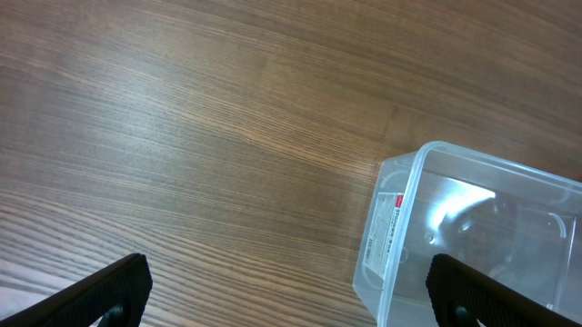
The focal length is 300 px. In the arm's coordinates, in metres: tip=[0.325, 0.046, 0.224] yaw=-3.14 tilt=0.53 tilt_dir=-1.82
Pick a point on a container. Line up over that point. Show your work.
Container: pixel (466, 204)
Spot straight below the gripper: (259, 206)
Gap right in the image ≈ 0.259 m
Gap up in the image ≈ 0.001 m
Image right, in the arm's axes = (cos(yaw), sin(yaw)) = (cos(-3.14), sin(-3.14)) = (-1.000, -0.002)
Image up, in the arm's axes = (-sin(yaw), cos(yaw)) = (0.002, -1.000)
Move = gap right · image right + gap up · image up = 0.259 · (-1.000, -0.002) + 0.001 · (0.002, -1.000) = (-0.259, -0.002) m
Target = tip + move = (0.325, 0.046) + (-0.259, -0.002) = (0.066, 0.044) m
Distance to move = √((-0.259)² + (-0.002)²) = 0.259 m
Lined up before the move (within 0.02 m)? 0.259 ≥ 0.02, so no
